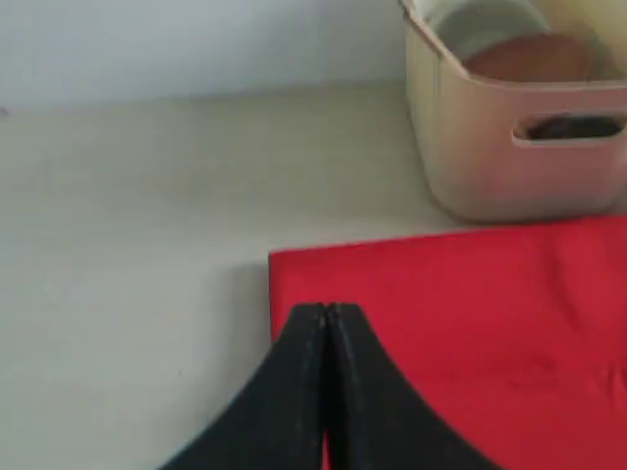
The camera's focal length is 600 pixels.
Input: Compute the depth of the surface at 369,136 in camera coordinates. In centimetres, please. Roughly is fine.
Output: 58cm
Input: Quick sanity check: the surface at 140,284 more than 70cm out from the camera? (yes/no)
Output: no
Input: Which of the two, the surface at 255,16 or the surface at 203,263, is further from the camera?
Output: the surface at 255,16
